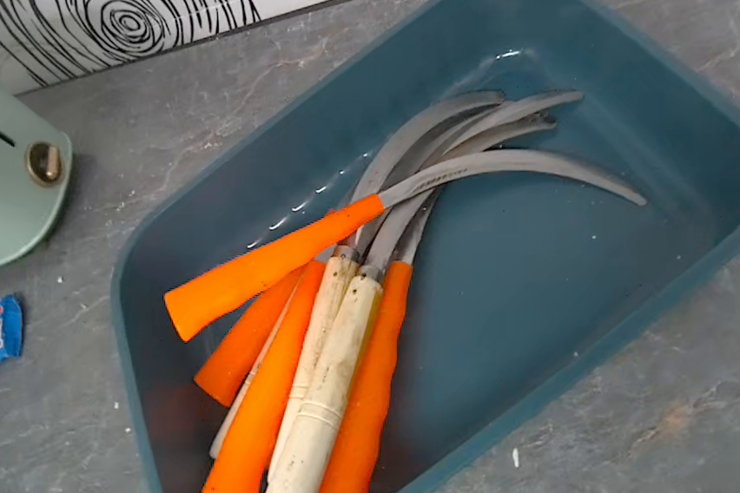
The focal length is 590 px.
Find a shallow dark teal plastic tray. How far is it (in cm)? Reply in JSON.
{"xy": [551, 269], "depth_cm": 35.5}
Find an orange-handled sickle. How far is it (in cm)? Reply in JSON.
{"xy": [245, 453], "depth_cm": 31.9}
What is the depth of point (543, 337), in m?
0.337
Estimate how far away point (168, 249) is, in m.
0.411
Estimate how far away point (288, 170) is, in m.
0.425
